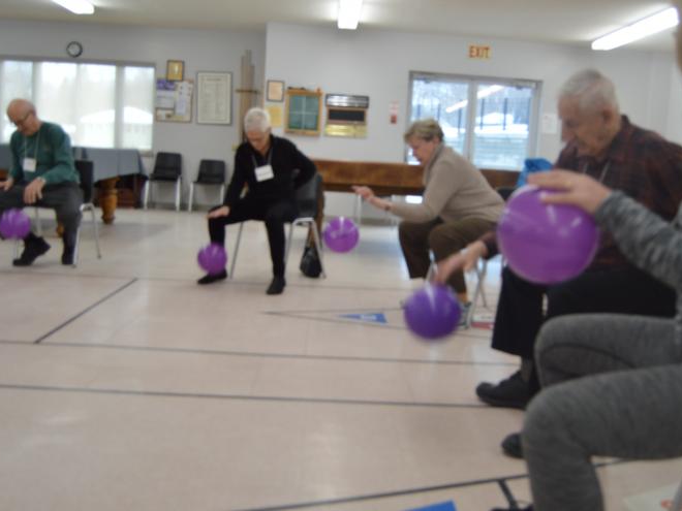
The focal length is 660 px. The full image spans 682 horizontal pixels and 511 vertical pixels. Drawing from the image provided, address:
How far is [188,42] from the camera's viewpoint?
33.5ft

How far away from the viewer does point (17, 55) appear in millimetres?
10227

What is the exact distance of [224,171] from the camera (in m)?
10.3

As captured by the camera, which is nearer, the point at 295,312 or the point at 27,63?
the point at 295,312

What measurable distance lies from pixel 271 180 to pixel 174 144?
6260 mm

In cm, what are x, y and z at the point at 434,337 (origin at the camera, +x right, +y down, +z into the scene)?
(27, 24, 190)

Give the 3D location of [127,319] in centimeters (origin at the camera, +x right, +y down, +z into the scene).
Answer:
(-110, 33, 349)

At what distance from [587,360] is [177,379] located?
1.76 metres

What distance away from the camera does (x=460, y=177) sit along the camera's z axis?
139 inches

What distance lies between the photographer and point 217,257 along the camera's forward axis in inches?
171

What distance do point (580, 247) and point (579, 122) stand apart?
1030 millimetres

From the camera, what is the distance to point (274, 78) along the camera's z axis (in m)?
9.51

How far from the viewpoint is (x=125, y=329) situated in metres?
3.28

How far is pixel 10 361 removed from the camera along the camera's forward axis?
272cm

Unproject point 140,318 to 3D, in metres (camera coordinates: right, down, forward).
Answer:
(-1.05, 0.33, 3.52)

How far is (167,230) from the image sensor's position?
745cm

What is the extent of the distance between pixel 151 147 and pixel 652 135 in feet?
30.8

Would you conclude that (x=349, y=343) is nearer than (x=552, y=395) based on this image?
No

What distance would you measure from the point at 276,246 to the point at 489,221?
153 centimetres

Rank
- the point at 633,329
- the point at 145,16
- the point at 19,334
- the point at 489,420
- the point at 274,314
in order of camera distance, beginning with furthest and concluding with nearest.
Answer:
1. the point at 145,16
2. the point at 274,314
3. the point at 19,334
4. the point at 489,420
5. the point at 633,329

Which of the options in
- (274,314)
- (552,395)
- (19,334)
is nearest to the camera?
(552,395)

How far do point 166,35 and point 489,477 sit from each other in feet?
31.9

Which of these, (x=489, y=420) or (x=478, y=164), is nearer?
(x=489, y=420)
